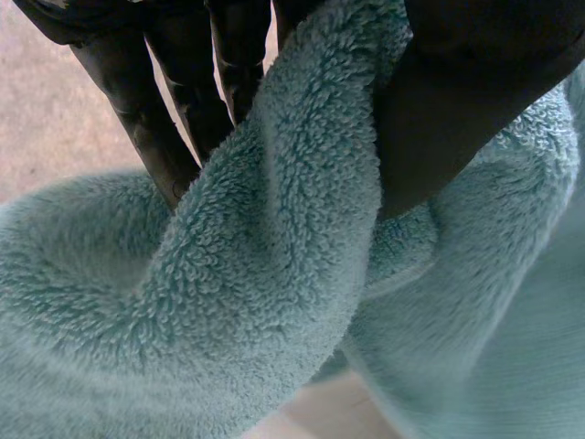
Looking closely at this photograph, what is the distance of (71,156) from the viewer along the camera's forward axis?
58.4cm

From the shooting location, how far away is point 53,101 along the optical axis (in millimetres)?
551

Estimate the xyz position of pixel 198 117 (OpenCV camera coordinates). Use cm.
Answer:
(-3.4, -3.8, 12.8)

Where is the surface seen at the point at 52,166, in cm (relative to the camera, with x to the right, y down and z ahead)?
(-38.9, -9.0, 57.4)

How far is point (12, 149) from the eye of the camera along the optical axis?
0.544m

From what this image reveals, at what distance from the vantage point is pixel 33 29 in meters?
0.517

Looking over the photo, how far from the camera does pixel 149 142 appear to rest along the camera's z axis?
118 millimetres

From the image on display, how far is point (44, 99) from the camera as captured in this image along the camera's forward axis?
0.544 meters

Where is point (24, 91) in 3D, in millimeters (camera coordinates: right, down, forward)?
(-402, -195, 531)

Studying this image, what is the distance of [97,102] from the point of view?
58.0 centimetres

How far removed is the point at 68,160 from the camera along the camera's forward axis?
1.911 ft

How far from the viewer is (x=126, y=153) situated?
2.042 feet
